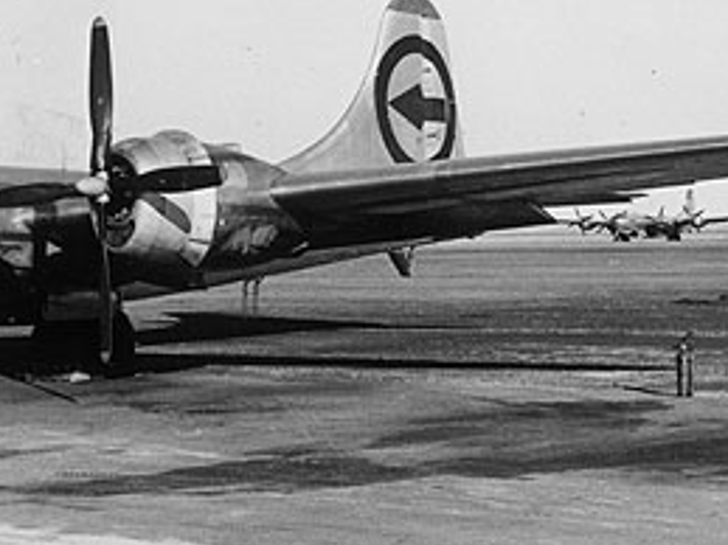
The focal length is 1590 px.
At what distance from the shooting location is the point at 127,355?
2358 cm

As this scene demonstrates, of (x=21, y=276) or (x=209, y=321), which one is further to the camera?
(x=209, y=321)

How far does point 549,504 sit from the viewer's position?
42.2 feet

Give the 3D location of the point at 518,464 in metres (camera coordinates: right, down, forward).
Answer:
(1.40, 1.76, 14.97)

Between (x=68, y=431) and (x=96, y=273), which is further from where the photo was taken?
(x=96, y=273)

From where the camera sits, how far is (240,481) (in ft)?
45.3

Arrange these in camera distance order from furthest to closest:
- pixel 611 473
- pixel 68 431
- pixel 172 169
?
pixel 172 169
pixel 68 431
pixel 611 473

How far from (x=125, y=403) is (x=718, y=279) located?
42353 mm

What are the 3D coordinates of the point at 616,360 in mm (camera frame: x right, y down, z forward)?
(4080, 1427, 26638)

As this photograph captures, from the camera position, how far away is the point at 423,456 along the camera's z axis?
15.5 metres

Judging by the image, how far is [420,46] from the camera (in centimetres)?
3142

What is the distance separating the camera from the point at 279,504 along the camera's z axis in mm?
12651

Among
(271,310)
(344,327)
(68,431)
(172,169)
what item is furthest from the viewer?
(271,310)

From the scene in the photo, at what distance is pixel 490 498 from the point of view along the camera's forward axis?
42.9 feet

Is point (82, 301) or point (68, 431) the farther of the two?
point (82, 301)

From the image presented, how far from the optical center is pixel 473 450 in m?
15.9

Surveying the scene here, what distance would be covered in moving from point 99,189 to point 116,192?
408 millimetres

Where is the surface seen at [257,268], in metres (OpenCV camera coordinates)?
(-1.62, -0.06, 24.13)

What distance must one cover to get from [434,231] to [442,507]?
12843mm

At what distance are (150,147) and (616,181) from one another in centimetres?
646

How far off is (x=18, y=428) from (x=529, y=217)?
379 inches

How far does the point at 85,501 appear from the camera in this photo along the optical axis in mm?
12723

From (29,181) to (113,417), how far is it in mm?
8132
